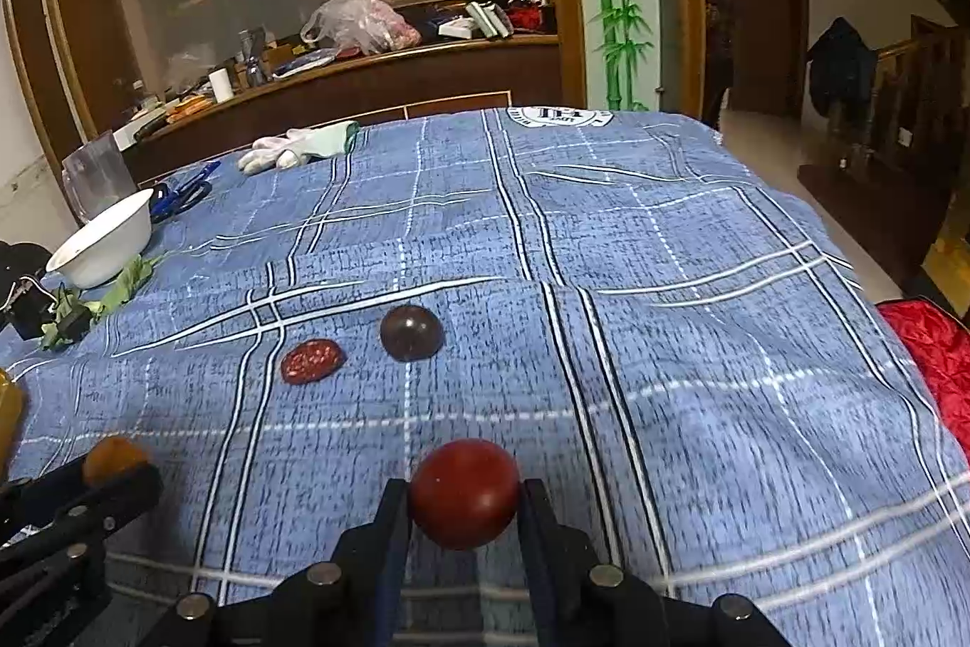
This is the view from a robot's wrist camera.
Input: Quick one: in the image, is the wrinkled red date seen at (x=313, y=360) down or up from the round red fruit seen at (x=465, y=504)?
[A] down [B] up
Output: [B]
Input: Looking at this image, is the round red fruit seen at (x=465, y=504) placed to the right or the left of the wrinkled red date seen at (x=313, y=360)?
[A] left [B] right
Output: [B]
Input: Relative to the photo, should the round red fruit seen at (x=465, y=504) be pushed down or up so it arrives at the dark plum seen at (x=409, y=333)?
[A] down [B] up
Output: [B]
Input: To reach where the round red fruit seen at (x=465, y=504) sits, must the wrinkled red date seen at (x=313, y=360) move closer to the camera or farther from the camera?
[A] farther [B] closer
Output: [B]
